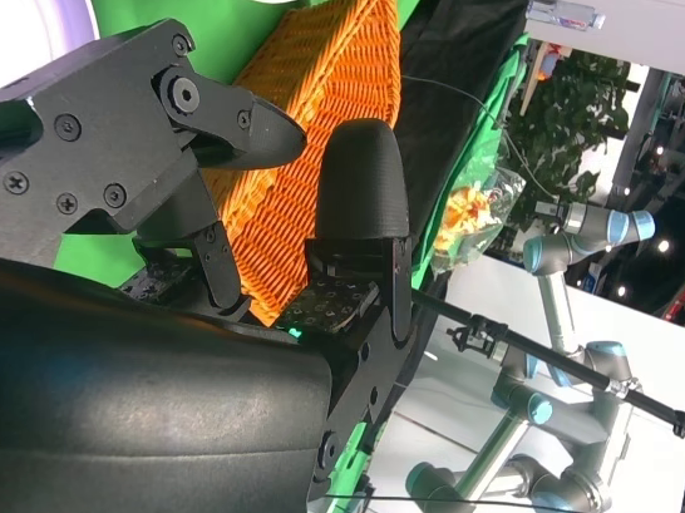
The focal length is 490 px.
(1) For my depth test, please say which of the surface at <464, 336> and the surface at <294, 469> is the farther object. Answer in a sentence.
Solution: Ranking the surface at <464, 336> and the surface at <294, 469> by depth, the farther comes out as the surface at <464, 336>.
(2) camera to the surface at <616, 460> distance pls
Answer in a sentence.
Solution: Measured from the camera, the surface at <616, 460> is 1484 mm away.
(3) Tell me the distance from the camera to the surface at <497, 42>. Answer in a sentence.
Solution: The distance from the camera to the surface at <497, 42> is 1065 mm.
